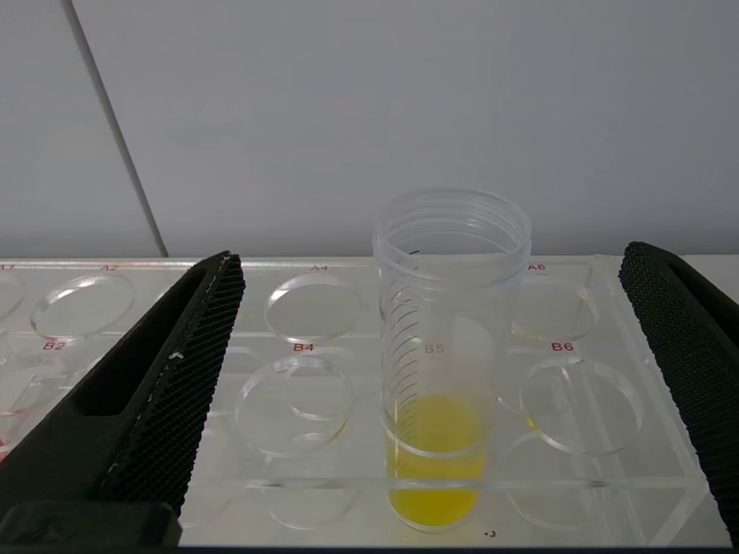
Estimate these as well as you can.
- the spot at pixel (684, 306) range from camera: 9.4 centimetres
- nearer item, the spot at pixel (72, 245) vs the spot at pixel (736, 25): the spot at pixel (736, 25)
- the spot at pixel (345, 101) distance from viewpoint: 25.4 centimetres
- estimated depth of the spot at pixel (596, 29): 22.9 centimetres
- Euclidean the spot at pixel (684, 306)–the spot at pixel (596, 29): 18.6 centimetres
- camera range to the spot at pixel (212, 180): 28.4 centimetres
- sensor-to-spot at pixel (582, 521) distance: 16.4 centimetres
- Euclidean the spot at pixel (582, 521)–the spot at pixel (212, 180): 24.2 centimetres
